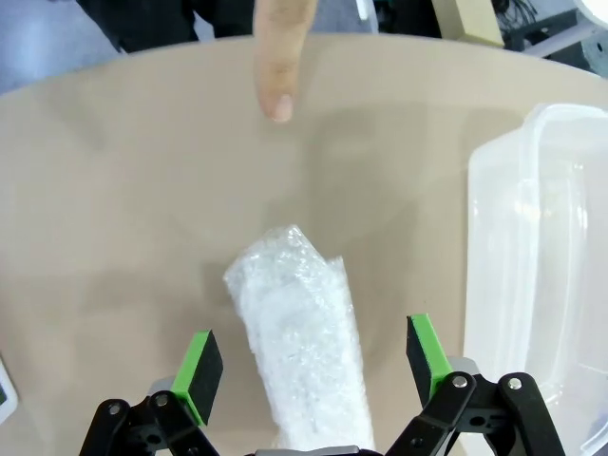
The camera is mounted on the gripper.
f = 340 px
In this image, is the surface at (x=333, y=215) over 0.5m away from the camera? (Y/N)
N
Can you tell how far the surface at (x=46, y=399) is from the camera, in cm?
23.3cm or so.
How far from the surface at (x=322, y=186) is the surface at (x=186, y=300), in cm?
It comes to 13.1cm.
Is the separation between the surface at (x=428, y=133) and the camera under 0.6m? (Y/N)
Y
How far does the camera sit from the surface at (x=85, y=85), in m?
Looks like 0.214m.
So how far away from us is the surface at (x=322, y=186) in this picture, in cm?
It's 24.8cm away.
